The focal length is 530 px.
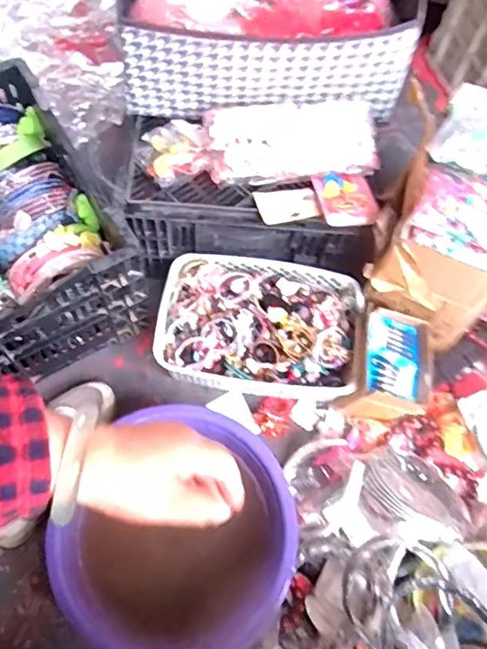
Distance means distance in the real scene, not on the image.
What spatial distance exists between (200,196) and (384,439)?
0.444m

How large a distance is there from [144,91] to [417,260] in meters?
0.451

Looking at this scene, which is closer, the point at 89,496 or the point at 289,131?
the point at 89,496

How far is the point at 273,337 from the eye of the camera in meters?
0.766

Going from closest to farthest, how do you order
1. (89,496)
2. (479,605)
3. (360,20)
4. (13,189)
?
1. (89,496)
2. (479,605)
3. (360,20)
4. (13,189)

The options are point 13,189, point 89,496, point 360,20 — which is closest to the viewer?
point 89,496

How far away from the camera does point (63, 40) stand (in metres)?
1.090

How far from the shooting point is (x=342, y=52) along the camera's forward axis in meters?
0.672

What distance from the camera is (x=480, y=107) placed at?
0.750m

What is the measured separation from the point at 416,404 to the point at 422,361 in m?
0.064

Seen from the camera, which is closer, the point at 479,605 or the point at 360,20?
the point at 479,605

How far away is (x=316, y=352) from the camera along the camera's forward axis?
2.514ft

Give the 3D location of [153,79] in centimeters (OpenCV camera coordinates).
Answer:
(-12.6, -34.3, 72.5)

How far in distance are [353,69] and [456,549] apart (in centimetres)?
63.1

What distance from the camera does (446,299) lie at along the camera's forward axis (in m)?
0.707

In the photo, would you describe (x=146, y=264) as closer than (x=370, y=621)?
No

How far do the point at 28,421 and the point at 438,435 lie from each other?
649 millimetres

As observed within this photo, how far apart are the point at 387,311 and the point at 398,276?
10.1cm

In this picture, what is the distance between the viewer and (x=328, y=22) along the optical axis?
26.95 inches

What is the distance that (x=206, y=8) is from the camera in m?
0.682

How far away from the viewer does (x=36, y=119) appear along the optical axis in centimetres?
81.4

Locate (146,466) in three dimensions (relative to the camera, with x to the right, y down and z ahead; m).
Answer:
(-0.061, 0.089, 0.332)

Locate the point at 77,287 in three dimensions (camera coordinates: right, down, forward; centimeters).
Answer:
(-21.5, -4.8, 67.7)
